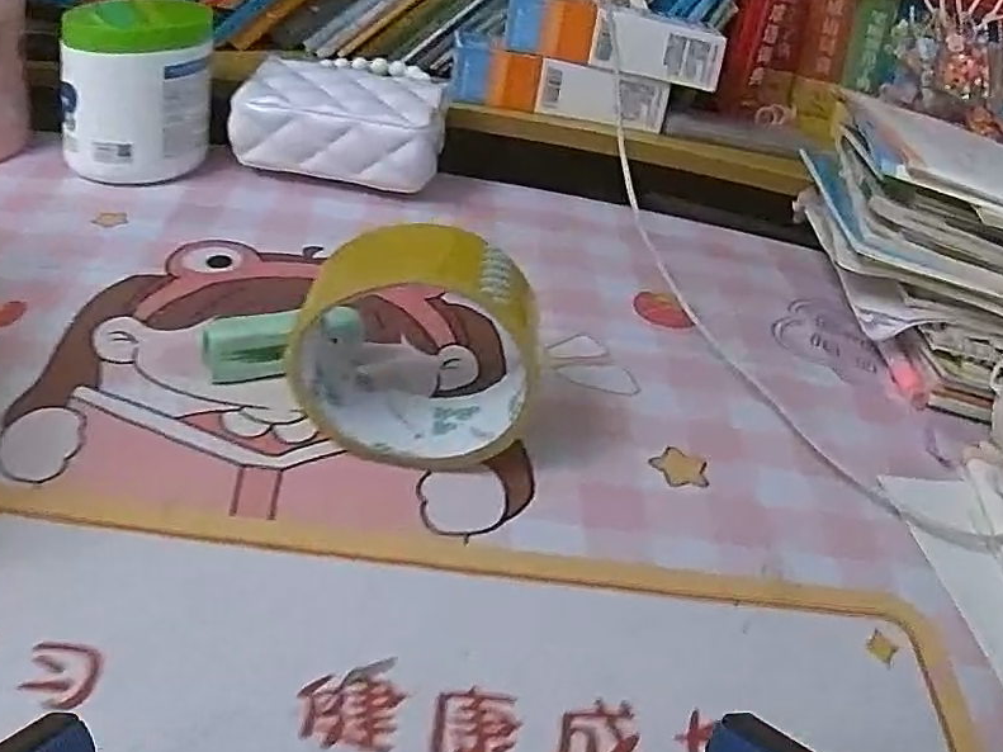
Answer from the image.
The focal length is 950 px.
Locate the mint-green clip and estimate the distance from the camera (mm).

x=246, y=346, 370 mm

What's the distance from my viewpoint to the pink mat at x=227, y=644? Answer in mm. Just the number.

280

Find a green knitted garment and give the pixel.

Green knitted garment not visible.

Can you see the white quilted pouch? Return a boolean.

True

